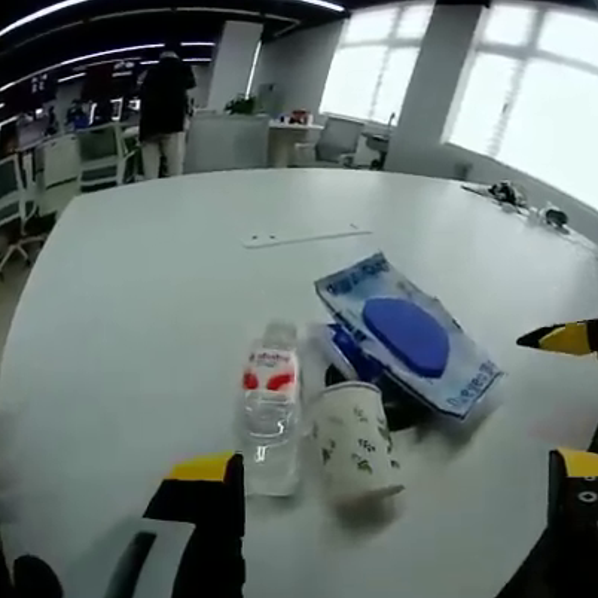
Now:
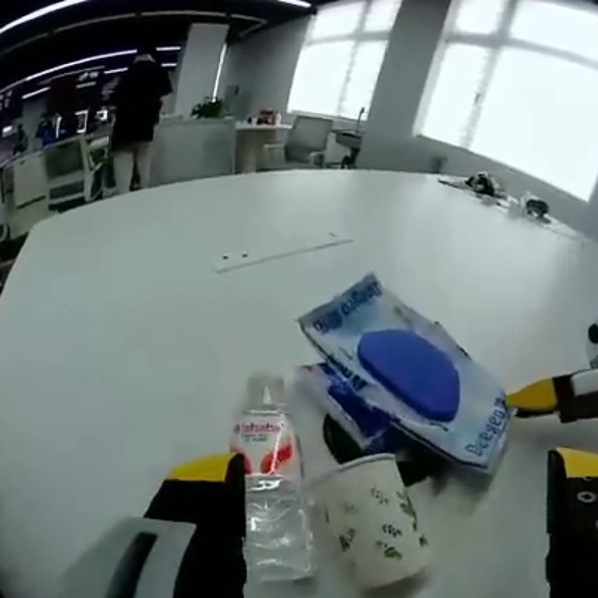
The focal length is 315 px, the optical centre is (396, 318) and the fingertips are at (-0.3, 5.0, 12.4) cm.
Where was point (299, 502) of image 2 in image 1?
[295, 434]
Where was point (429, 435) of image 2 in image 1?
[415, 385]
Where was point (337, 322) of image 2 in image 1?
[347, 288]
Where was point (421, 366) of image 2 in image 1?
[416, 330]
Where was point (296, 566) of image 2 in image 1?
[283, 484]
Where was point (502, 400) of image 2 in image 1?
[486, 367]
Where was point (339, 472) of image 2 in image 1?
[328, 392]
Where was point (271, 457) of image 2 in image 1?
[276, 379]
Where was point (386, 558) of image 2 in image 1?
[358, 470]
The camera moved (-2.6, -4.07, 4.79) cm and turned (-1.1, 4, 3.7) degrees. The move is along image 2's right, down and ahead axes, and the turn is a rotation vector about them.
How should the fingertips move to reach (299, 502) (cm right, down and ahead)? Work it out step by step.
Match in image 1: (295, 434)
Lens distortion: too large to triangulate
Depth ≈ 16.8 cm
Right of the camera ≈ -6.1 cm
Down from the camera ≈ 11.6 cm
Offset = (right, down, depth) - fingertips = (-6.1, 11.6, 16.8) - (-0.3, 5.0, 12.4) = (-5.8, 6.6, 4.4) cm
Between the fingers? no
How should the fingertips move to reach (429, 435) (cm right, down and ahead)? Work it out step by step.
Match in image 1: (415, 385)
Lens distortion: too large to triangulate
Depth ≈ 24.4 cm
Right of the camera ≈ 2.7 cm
Down from the camera ≈ 9.5 cm
Offset = (right, down, depth) - fingertips = (2.7, 9.5, 24.4) - (-0.3, 5.0, 12.4) = (3.0, 4.5, 12.0) cm
Between the fingers? no
